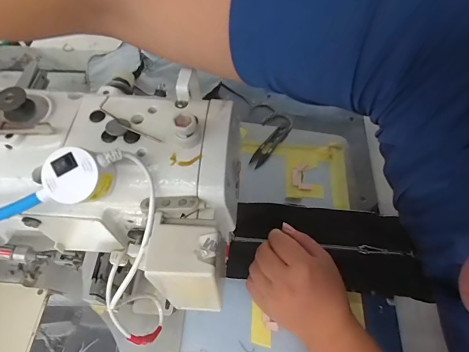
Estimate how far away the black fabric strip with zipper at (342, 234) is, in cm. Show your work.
Edges: (227, 262), (431, 287)
Actual size ≈ 28.9 cm
Apparent size = √((431 - 227)² + (287 - 262)²) = 206 px
Focal length ≈ 330 px
Depth = focal length · actual size / apparent size = 330 · 28.9 / 206 = 46.3 cm
